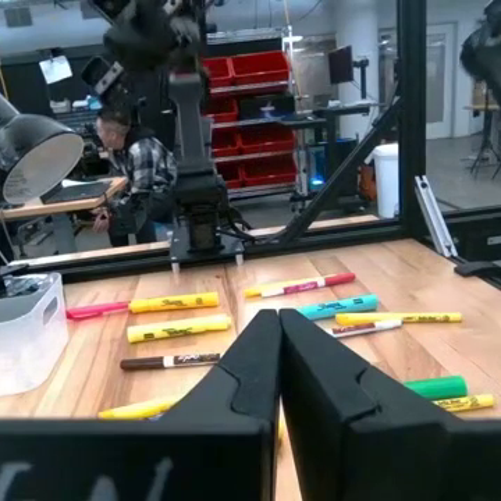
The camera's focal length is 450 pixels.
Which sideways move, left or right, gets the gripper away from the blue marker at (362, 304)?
Left

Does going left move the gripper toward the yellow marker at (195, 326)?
Yes

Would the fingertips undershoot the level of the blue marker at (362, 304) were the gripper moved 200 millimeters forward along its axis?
Yes

